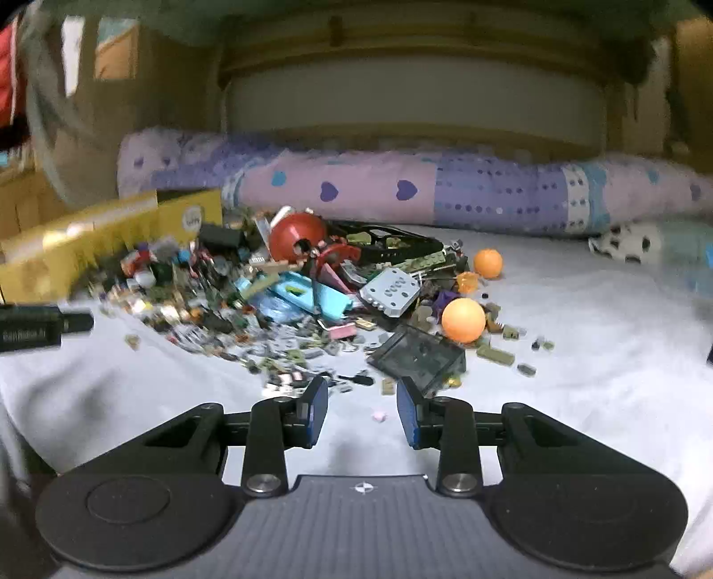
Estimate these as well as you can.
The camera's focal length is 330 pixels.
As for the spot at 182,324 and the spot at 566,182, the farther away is the spot at 566,182.
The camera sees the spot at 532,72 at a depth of 1066 millimetres.
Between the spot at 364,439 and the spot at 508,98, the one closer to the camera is the spot at 364,439.
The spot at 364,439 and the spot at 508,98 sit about 1543 millimetres from each other.
